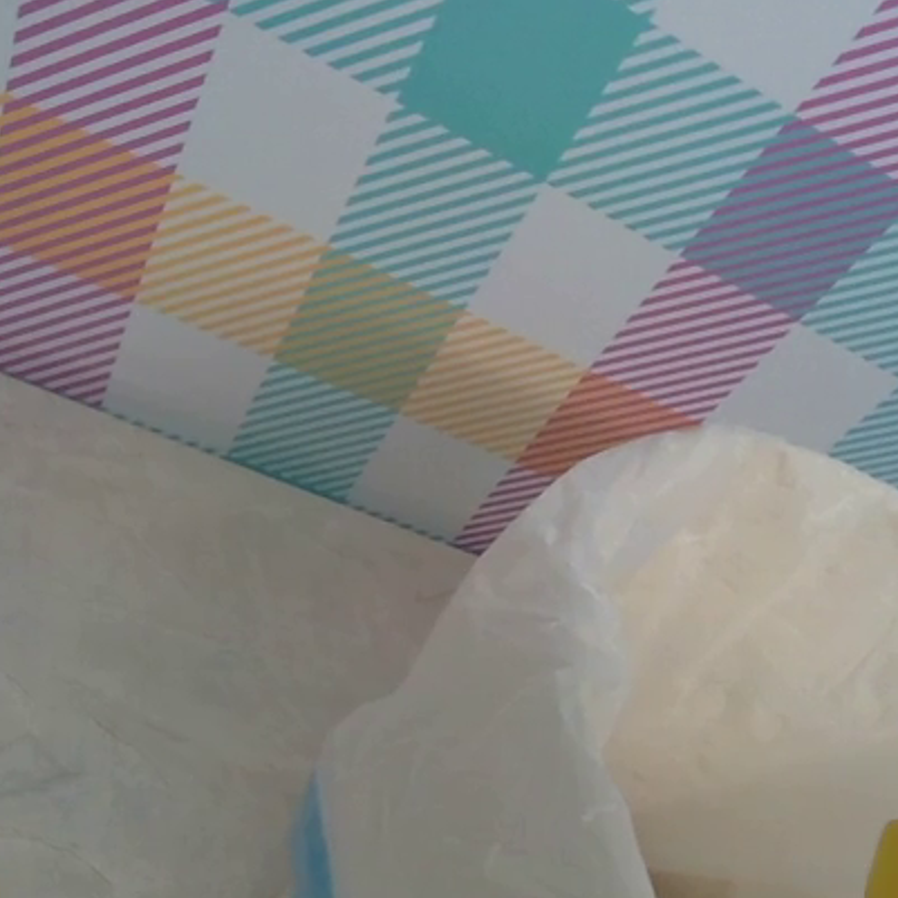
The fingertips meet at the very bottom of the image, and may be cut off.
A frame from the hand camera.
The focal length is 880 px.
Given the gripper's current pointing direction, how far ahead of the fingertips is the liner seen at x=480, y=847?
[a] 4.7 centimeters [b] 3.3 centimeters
a
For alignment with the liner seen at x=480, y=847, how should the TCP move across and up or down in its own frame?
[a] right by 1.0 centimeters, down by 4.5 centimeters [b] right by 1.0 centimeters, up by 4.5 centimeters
a
